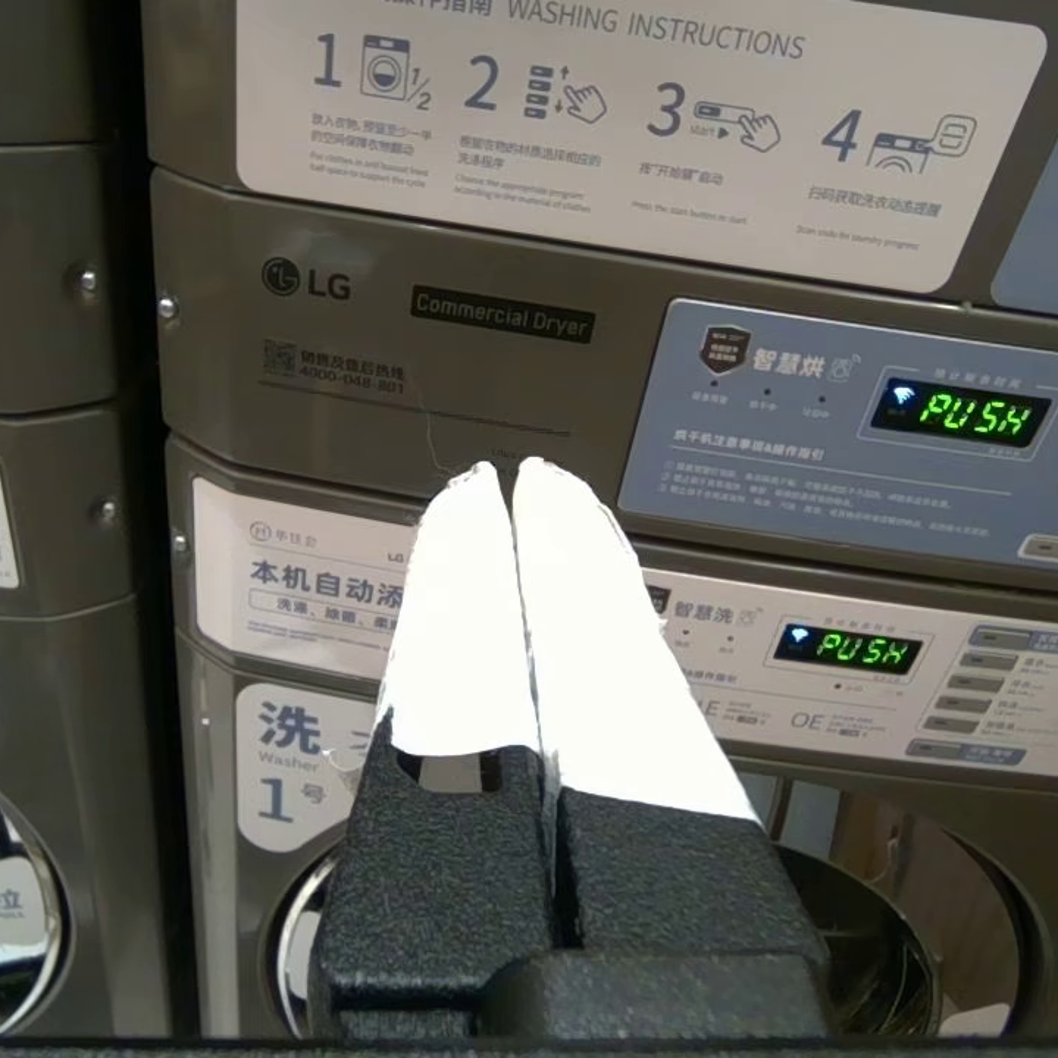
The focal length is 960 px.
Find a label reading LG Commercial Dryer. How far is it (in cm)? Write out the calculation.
Location: (769, 134)
Endpoints: (238, 57), (996, 162)
Span in the image = sqrt((996 - 238)^2 + (162 - 57)^2) = 765 px
Physical span ≈ 28.3 cm
Depth = focal length * physical span / span in the image = 960 * 28.3 / 765 = 35.5 cm
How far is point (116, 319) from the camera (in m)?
0.482
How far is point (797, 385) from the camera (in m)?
0.399
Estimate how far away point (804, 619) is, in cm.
46.9
